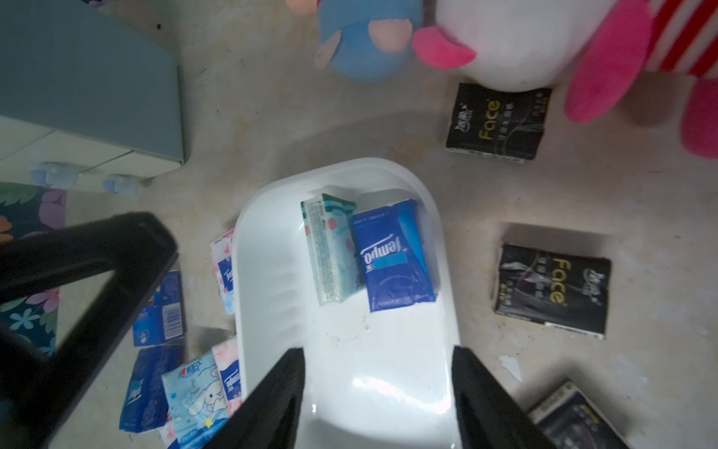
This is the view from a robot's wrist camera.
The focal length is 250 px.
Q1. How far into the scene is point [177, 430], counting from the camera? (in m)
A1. 0.234 m.

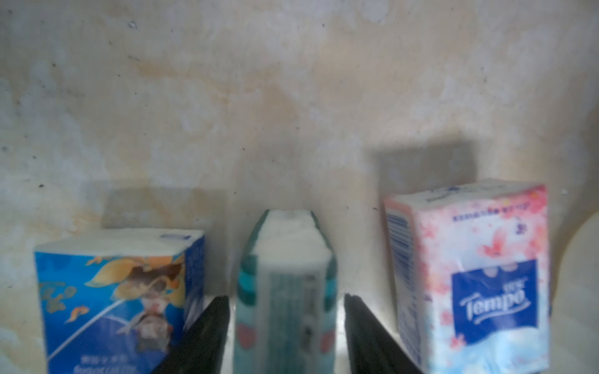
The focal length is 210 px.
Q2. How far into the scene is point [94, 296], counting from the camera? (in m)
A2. 0.072 m.

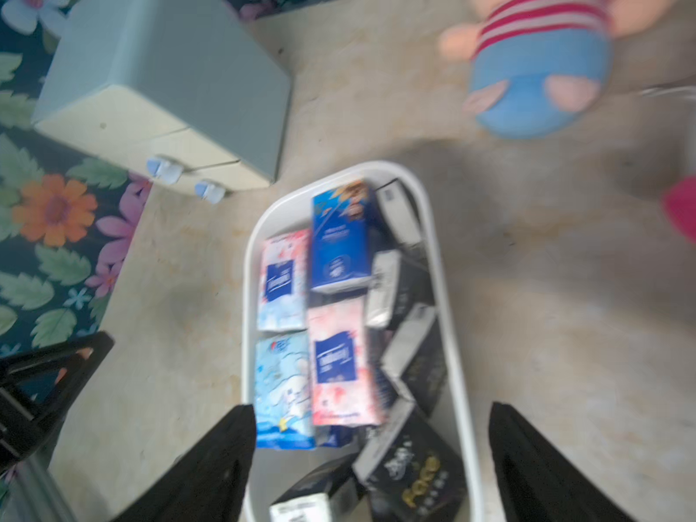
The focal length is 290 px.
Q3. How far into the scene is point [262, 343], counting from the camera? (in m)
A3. 0.228 m.

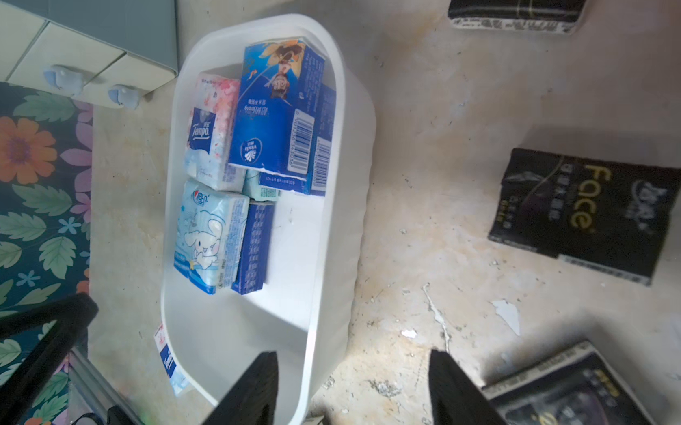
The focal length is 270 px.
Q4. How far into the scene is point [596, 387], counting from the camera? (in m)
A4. 0.121 m.

